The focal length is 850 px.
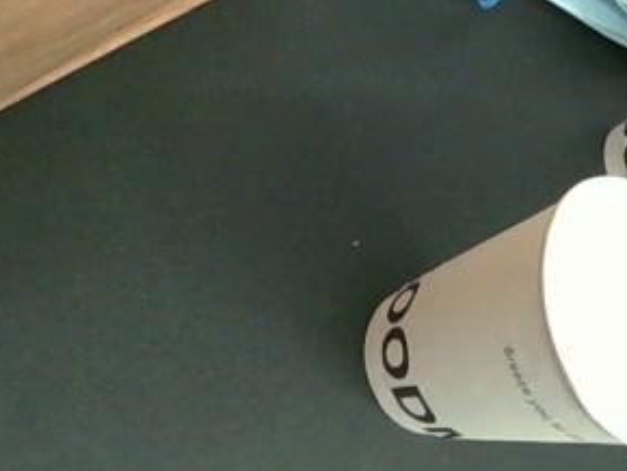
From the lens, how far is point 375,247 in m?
0.356

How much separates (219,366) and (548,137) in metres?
0.226

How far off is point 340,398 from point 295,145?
0.103 m

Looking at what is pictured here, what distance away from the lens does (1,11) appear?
189mm

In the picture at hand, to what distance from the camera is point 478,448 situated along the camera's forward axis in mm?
357

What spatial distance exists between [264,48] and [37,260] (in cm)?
13.2

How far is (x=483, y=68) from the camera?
16.71 inches

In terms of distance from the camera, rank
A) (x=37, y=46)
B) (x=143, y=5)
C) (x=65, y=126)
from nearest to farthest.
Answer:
1. (x=37, y=46)
2. (x=143, y=5)
3. (x=65, y=126)

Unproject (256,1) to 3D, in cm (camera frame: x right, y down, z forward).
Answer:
(-2.4, -9.9, 35.8)

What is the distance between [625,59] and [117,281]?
34.7 centimetres

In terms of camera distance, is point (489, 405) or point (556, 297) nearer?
point (556, 297)

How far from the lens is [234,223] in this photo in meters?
0.323

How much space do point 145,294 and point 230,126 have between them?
7.8 cm

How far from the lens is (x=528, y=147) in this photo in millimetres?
426

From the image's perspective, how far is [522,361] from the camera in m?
0.256

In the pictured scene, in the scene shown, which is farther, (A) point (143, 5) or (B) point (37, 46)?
(A) point (143, 5)

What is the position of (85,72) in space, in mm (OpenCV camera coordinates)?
(-82, -59, 307)

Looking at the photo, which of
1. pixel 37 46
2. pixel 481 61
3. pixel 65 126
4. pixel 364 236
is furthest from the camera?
pixel 481 61

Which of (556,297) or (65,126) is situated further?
(65,126)

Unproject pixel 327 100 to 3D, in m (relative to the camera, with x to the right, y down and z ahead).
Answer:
(0.006, -0.058, 0.364)

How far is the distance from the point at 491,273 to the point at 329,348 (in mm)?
84

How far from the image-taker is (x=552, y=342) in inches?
9.53

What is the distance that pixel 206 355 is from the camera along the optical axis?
0.994ft
